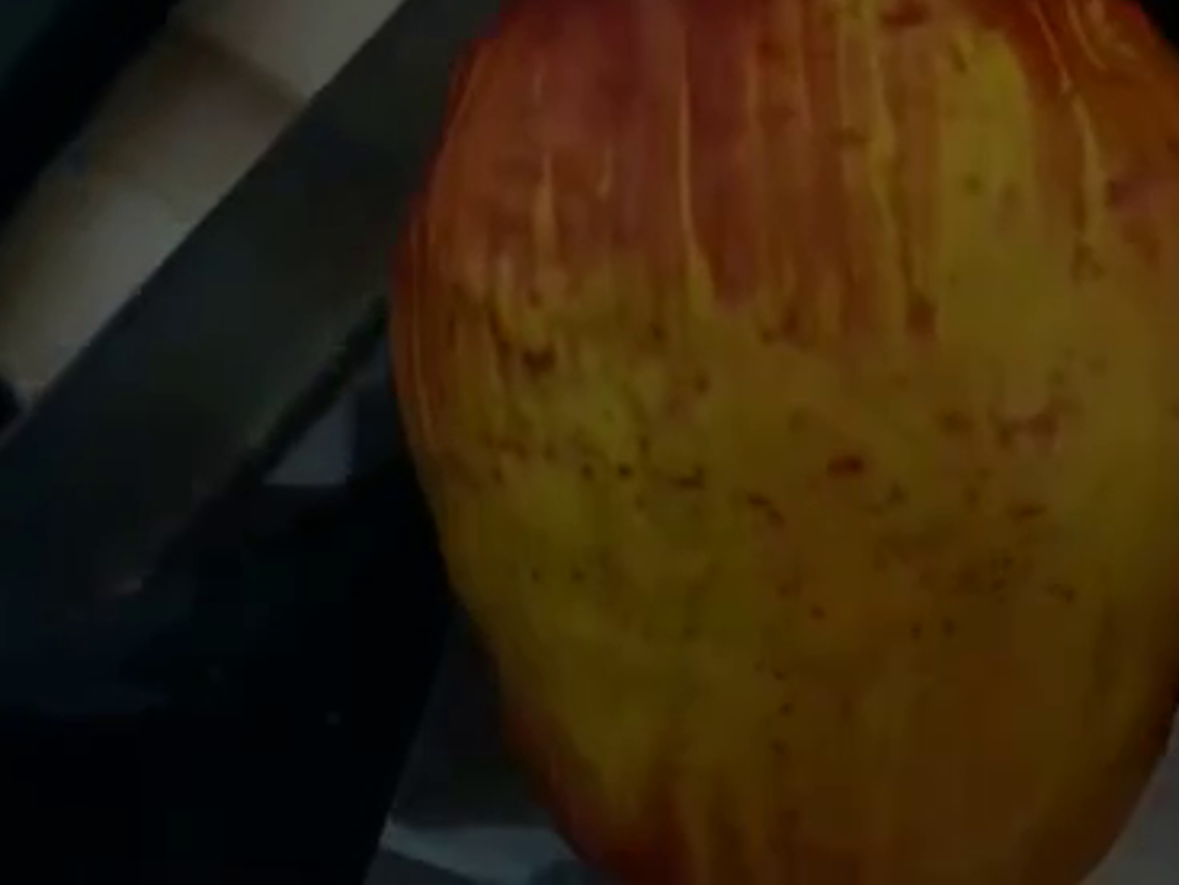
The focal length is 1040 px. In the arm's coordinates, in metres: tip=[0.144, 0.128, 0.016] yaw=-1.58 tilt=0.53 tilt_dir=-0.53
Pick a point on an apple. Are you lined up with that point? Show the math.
Apple: pixel (821, 386)
Spot straight below the gripper: (807, 496)
Offset right in the image ≈ -0.014 m
Offset up in the image ≈ 0.010 m
Image right, in the arm's axes = (cos(yaw), sin(yaw)) = (cos(-1.58), sin(-1.58)) = (-0.009, -1.000)
Image up, in the arm's axes = (-sin(yaw), cos(yaw)) = (1.000, -0.009)
Move = offset right × image right + offset up × image up = -0.014 × (-0.009, -1.000) + 0.010 × (1.000, -0.009) = (0.010, 0.014) m
Target = tip + move = (0.144, 0.128) + (0.010, 0.014) = (0.154, 0.142) m
Length of the move = √(0.010² + 0.014²) = 0.017 m
Lined up (within 0.02 m)? 0.017 < 0.02, so yes
